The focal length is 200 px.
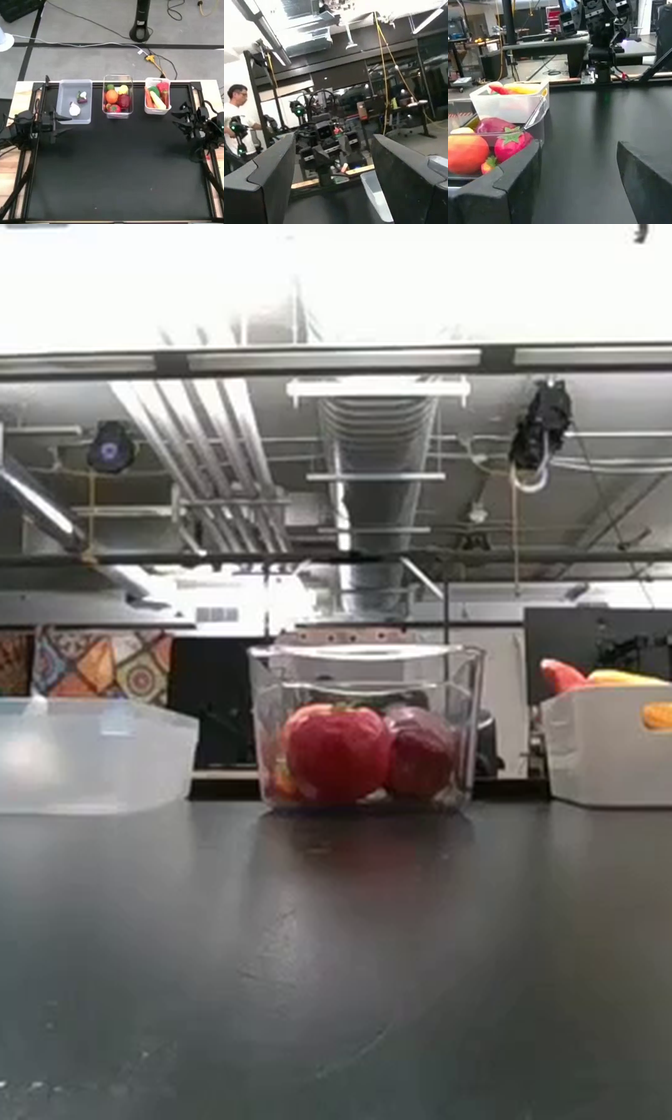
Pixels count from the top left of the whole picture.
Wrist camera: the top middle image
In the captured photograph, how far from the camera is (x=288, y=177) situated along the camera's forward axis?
0.281 feet

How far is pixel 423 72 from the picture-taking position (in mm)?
5005

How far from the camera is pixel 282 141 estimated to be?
9.3cm

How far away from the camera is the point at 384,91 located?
4905 mm

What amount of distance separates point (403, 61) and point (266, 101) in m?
3.342

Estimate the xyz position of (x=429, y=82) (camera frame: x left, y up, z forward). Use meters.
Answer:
(-2.211, 0.708, 5.019)

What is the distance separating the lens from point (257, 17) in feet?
6.983

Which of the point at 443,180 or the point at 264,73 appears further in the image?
the point at 264,73

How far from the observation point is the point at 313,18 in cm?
314.8

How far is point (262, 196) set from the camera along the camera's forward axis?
0.184 feet

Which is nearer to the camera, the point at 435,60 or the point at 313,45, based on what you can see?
the point at 313,45

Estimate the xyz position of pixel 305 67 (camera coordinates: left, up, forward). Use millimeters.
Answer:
(747, 1066, 4810)

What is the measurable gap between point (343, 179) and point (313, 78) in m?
4.217

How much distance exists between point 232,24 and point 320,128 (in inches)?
121.64

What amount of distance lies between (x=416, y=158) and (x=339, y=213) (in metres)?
0.572

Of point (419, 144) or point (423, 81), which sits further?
point (423, 81)

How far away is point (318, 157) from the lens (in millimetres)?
593

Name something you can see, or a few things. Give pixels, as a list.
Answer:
- person (230, 112)
